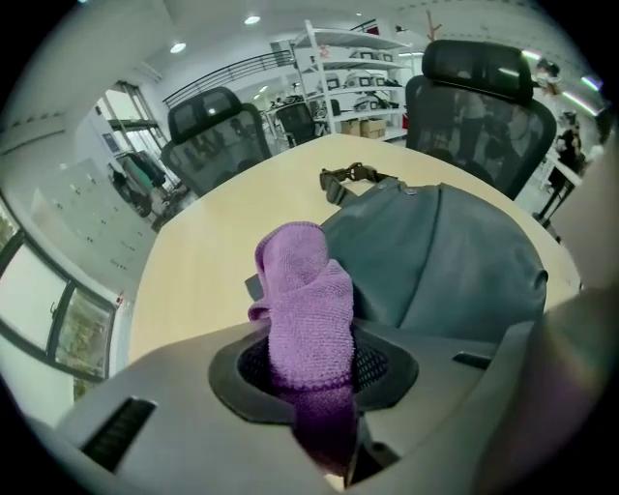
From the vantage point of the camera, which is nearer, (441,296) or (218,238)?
(441,296)

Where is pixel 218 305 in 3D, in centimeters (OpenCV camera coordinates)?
(-14.9, 9.7, 20.7)

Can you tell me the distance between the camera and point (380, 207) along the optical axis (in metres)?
0.185

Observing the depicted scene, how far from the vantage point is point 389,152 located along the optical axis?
379 mm

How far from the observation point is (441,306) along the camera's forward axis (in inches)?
2.87

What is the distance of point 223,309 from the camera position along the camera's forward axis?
7.82 inches

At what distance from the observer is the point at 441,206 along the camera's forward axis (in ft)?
0.418

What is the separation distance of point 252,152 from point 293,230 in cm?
76.5

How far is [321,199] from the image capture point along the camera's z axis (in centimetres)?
29.9

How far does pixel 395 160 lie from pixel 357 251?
14.52 inches

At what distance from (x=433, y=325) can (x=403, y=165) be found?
39.2cm

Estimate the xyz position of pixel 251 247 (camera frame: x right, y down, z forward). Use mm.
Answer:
(-109, 2, 265)

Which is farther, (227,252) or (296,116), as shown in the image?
(296,116)

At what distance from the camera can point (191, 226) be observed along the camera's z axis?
0.412 meters

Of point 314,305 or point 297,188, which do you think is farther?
point 297,188

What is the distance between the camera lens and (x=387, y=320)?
0.087m

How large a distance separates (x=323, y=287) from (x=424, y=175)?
37.6cm

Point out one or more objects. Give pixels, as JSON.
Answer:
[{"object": "backpack", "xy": [456, 261]}]
